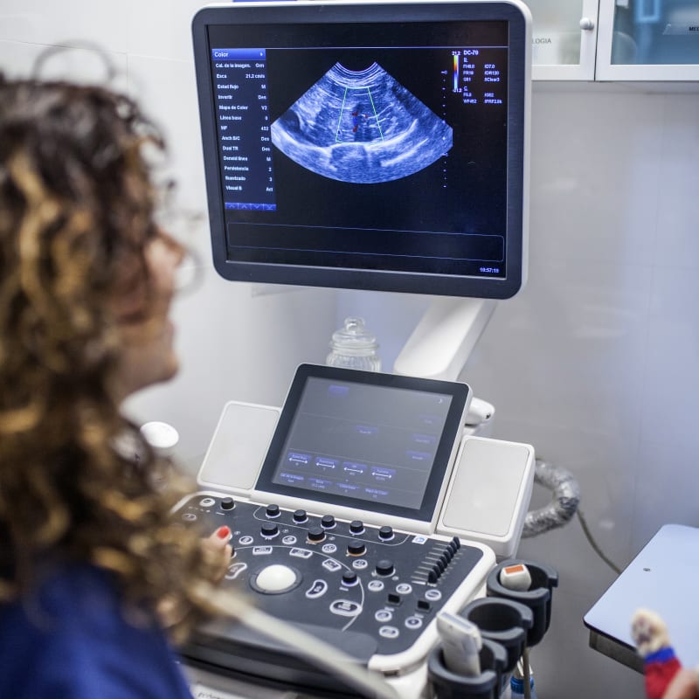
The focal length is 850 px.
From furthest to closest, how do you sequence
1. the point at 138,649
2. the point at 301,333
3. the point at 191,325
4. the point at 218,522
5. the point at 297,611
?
the point at 301,333, the point at 191,325, the point at 218,522, the point at 297,611, the point at 138,649

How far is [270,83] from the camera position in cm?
128

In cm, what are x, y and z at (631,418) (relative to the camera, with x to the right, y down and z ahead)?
(57, 14, 171)

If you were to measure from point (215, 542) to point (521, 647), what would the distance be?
0.39m

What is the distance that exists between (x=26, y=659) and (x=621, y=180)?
1.37 meters

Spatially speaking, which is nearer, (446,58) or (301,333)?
(446,58)

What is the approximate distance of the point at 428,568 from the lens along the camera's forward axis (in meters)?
1.06

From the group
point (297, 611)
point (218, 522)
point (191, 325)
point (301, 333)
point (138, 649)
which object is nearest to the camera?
point (138, 649)

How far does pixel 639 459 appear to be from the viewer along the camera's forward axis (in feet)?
5.64

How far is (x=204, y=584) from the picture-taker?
29.6 inches

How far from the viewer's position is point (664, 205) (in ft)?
5.23

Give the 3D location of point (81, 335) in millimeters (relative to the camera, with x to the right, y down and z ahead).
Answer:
(-184, -9, 583)

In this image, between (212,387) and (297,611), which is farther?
(212,387)

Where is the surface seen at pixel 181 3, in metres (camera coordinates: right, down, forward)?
(-0.29, -0.60, 1.47)

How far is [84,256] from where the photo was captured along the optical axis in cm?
58

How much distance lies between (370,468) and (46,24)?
783 mm

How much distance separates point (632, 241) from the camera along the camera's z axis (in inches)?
64.4

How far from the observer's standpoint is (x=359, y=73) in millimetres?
1219

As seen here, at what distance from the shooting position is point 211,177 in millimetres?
1354

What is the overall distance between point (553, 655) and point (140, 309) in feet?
4.98

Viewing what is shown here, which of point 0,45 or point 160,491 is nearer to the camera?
point 160,491

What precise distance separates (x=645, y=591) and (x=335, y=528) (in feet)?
1.62

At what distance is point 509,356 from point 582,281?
22 cm
